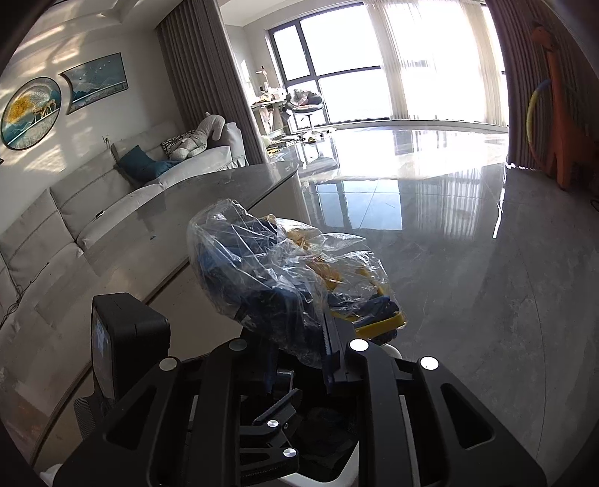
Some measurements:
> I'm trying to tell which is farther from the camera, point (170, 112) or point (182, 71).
That's point (170, 112).
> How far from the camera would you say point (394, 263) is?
Close to 77 cm.
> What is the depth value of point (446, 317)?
Around 53 cm.
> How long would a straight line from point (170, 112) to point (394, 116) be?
Approximately 312 cm.
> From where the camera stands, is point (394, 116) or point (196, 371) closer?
Point (196, 371).
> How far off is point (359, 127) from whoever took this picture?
Depth: 325 cm.
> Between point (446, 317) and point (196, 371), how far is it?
That's roughly 67 cm.
